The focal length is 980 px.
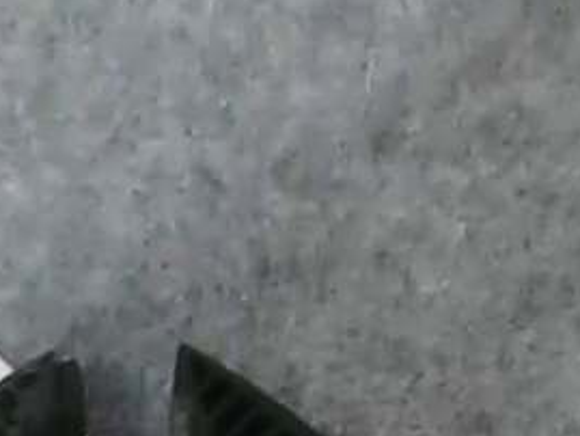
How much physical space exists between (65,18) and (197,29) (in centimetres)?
1.7

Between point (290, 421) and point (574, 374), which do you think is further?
point (574, 374)

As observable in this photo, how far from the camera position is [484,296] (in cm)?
14.1

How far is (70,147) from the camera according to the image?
0.12 meters

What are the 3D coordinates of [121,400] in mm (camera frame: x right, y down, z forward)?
(-22, 24, 127)

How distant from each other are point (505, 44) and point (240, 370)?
5.7 centimetres

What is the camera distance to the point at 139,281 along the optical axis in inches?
5.00

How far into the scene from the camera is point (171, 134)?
0.13m

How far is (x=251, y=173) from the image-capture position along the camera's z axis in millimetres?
131

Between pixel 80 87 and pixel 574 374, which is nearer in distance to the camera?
pixel 80 87

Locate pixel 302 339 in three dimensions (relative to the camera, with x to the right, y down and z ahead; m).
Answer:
(0.002, 0.017, 0.134)

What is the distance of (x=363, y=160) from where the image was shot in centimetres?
13.5

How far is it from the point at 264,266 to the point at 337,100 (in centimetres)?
2.4

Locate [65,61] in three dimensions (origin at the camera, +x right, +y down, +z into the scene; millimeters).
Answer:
(-28, -20, 123)

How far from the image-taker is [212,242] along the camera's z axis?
130 millimetres

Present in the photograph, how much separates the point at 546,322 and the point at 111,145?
0.07 meters

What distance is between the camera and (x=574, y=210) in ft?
0.47

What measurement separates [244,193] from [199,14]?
0.079ft

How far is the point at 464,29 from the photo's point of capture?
5.44 inches

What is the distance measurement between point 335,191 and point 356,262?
10 mm
